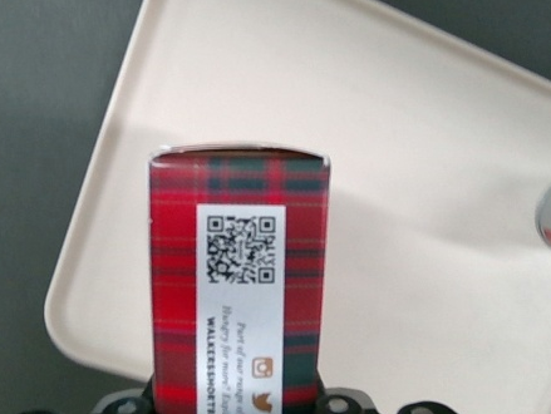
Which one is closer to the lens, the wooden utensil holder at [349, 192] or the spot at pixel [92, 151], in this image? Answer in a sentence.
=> I can't spot any wooden utensil holder.
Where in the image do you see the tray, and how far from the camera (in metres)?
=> [407, 148], 0.303 m
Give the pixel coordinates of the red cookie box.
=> [237, 323]
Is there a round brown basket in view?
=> nope
